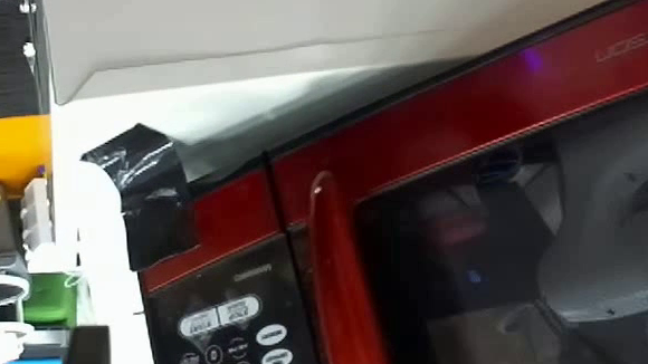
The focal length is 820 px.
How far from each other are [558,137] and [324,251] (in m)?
0.113

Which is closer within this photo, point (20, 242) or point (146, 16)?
point (146, 16)

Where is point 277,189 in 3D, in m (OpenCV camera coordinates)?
(-0.025, 0.004, 0.441)

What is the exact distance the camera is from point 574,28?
39.3 centimetres

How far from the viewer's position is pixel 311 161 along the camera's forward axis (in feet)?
1.421

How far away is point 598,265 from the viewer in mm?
370

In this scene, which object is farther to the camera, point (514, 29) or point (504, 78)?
point (514, 29)

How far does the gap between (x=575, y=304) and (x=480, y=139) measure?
85 mm

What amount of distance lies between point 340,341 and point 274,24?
0.575ft

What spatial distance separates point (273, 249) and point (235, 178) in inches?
1.87

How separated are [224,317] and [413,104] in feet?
0.492

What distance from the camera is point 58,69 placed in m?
0.419

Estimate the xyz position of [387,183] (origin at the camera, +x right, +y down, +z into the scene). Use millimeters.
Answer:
(29, 1, 410)

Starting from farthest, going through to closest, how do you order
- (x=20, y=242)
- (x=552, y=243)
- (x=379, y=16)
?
1. (x=20, y=242)
2. (x=379, y=16)
3. (x=552, y=243)

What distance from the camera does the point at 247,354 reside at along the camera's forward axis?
0.434m

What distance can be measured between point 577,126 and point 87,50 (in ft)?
0.784

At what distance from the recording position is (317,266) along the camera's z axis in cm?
39.0

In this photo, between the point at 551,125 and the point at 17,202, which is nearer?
the point at 551,125

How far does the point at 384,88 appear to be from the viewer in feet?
1.497

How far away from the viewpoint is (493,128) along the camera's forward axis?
395 mm

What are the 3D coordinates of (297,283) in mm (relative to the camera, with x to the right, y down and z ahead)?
(-14, 53, 427)

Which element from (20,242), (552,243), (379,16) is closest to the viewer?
(552,243)

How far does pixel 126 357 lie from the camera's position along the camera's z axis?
3.107 ft
